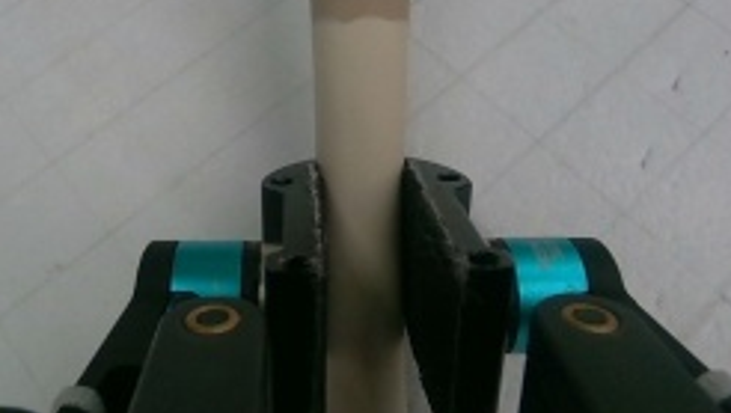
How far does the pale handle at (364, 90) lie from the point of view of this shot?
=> 8.9 cm from the camera.
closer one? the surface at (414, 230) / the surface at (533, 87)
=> Should be the surface at (414, 230).
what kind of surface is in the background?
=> It's a light grey floor with diagonal lines, like tiles.
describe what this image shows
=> A black gripper with teal bands has its two jaws on either side of a pale beige rod, above a light grey floor.
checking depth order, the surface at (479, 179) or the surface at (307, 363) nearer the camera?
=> The surface at (307, 363), by the look of it.
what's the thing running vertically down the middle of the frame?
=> a pale beige rod or handle
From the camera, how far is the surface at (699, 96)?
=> 13.1 cm.
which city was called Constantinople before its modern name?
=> Istanbul was formerly called Constantinople.
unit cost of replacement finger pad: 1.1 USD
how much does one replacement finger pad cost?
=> 1.1 USD
